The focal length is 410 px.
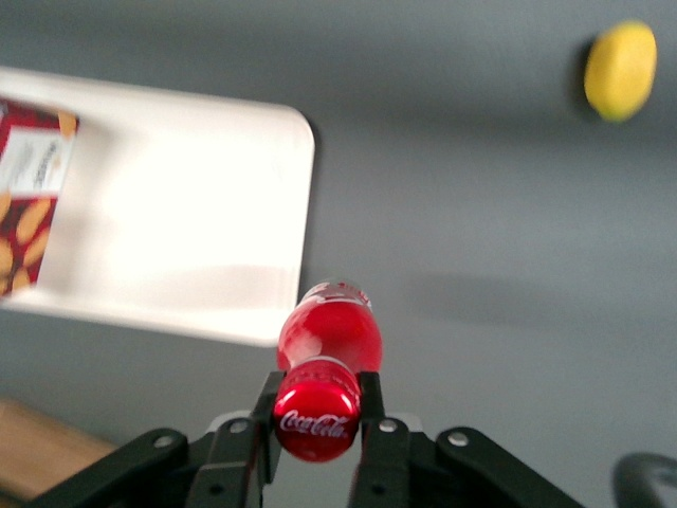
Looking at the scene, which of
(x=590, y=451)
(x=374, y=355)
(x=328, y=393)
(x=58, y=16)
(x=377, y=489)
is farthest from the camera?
(x=590, y=451)

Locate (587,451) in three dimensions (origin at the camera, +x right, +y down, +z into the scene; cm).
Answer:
(31.0, 25.0, 51.2)

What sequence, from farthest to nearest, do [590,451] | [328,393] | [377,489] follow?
1. [590,451]
2. [328,393]
3. [377,489]

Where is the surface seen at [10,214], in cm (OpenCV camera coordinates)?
(-32.6, -3.9, 39.5)

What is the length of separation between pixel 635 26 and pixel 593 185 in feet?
0.51

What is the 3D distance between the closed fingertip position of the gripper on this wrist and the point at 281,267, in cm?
32.0

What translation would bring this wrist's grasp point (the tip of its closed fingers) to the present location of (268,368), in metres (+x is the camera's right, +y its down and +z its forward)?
(-0.082, 0.086, 0.342)

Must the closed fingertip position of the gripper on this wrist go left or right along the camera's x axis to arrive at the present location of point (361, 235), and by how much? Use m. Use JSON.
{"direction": "right", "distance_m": 0.030}

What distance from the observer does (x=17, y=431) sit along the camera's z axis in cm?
50.0

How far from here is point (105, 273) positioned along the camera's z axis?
47.6cm

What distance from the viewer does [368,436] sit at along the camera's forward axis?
10.4cm

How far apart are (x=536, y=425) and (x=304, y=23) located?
0.54m

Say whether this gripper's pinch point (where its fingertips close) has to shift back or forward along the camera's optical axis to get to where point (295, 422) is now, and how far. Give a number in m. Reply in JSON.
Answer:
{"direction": "back", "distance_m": 0.034}

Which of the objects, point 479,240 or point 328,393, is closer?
point 328,393

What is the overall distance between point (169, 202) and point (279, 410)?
1.289 ft

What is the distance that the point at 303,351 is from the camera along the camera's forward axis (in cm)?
16.1

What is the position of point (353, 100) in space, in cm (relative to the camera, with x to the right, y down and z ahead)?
(1.1, -16.5, 43.3)

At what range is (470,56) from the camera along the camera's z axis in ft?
1.39

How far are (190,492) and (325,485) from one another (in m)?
0.52

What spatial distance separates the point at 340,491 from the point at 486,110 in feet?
1.64

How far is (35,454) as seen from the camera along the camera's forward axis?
49.1 centimetres

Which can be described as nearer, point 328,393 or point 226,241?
point 328,393

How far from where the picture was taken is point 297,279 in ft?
1.54

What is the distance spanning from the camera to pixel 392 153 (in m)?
0.44

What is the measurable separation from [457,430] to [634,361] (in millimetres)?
507

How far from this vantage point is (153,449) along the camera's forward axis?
101mm

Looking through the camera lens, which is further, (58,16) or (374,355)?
(58,16)
